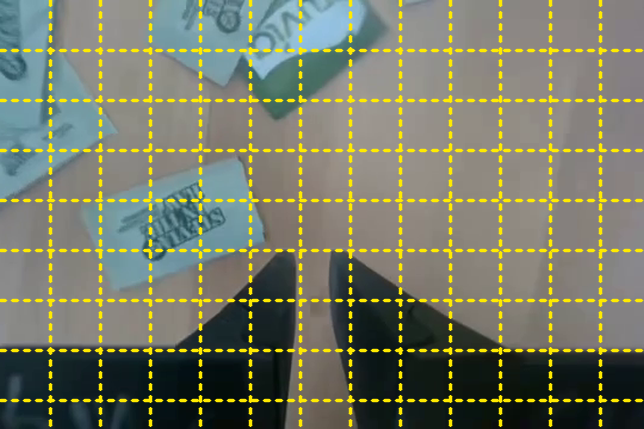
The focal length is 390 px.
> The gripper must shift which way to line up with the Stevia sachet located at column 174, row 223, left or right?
Going by the photo, left.
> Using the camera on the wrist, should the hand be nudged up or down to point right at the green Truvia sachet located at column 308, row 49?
Shift up.
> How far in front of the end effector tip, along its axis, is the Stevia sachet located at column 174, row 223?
Still 4.0 centimetres.
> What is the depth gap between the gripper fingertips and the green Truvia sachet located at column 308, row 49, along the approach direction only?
Still 5.8 centimetres.
